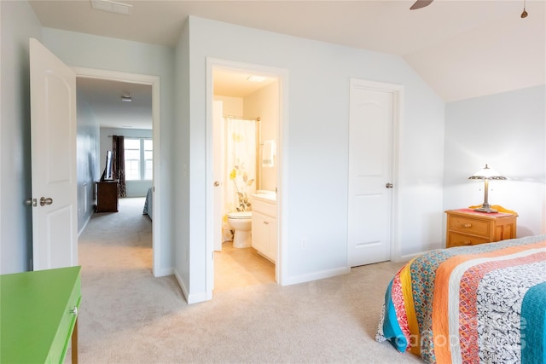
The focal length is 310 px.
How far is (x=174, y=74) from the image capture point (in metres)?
3.17

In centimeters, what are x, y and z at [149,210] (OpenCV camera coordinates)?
(-254, 60, 639)

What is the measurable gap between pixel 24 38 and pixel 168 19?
3.44 feet

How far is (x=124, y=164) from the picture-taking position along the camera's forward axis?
10023 mm

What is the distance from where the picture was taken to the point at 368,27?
276 centimetres

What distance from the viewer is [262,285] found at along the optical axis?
2.97 m

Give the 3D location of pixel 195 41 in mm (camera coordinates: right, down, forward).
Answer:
(-630, -1148, 2527)

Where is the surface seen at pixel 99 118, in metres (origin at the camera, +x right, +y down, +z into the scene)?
(-4.45, -1.62, 7.95)

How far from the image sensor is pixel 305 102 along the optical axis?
301cm

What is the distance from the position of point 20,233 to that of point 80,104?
160 inches

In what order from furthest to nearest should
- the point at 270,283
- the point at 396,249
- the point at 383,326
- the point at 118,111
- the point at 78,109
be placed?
the point at 118,111 → the point at 78,109 → the point at 396,249 → the point at 270,283 → the point at 383,326

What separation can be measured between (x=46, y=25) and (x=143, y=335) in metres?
2.70

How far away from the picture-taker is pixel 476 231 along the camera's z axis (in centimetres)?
303

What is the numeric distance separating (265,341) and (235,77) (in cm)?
309

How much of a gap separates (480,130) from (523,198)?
86cm

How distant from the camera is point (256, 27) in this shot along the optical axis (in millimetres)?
2725

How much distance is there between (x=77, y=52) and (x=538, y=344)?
3.76 meters

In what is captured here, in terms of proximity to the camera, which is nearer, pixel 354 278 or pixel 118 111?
pixel 354 278

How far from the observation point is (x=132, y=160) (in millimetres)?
10336

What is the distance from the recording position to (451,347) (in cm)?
158

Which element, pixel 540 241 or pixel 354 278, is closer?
pixel 540 241

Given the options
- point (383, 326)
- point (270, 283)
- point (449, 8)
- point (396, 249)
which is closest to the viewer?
point (383, 326)

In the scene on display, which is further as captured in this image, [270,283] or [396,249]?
[396,249]
